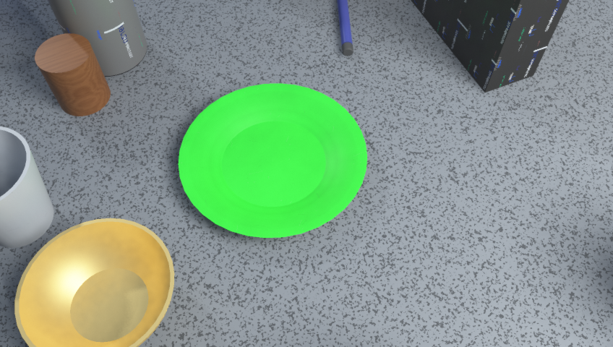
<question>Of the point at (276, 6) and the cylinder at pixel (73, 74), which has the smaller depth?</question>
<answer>The cylinder at pixel (73, 74).</answer>
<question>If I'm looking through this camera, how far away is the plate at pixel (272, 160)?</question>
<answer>Roughly 52.1 centimetres.</answer>
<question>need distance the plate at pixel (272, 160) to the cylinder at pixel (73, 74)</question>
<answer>Roughly 19.6 centimetres.</answer>
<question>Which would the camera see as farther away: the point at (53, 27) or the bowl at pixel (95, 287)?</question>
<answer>The point at (53, 27).</answer>
